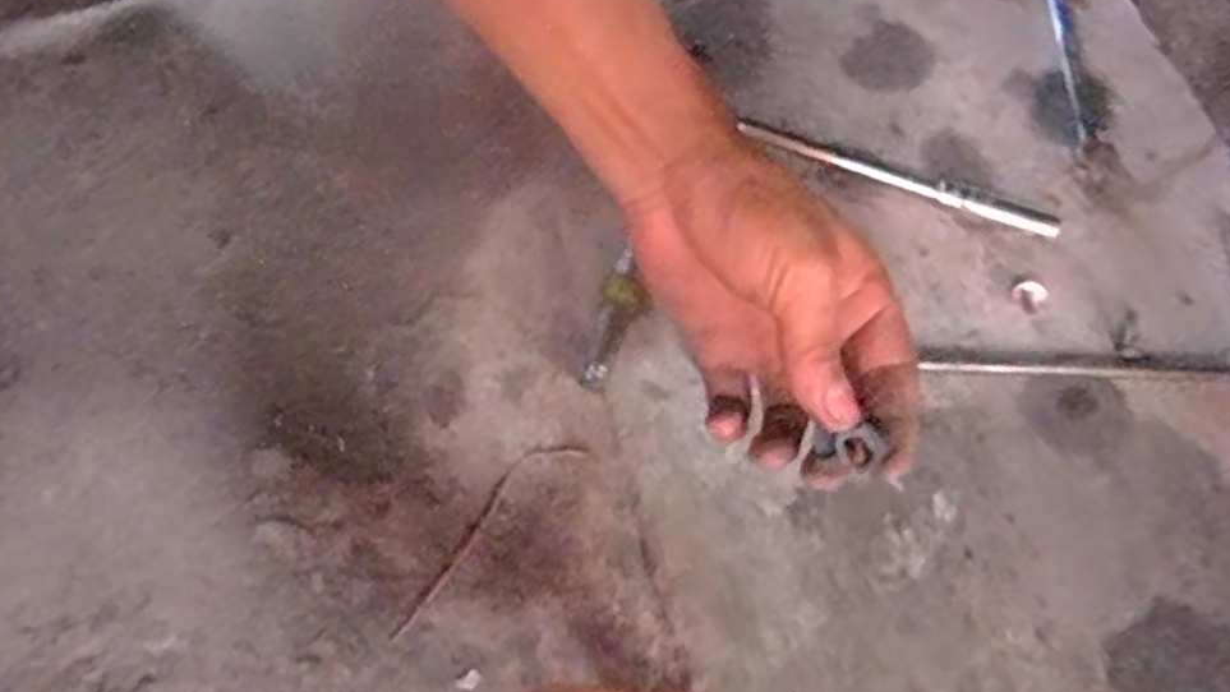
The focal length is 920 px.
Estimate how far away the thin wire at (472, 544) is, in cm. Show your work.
Endpoints: (391, 633), (581, 446)
True size: about 13.2 cm
Apparent size = sqrt((581 - 391)^2 + (633 - 446)^2) = 267 px
Distance = focal length * true size / apparent size = 920 * 13.2 / 267 = 45.5 cm
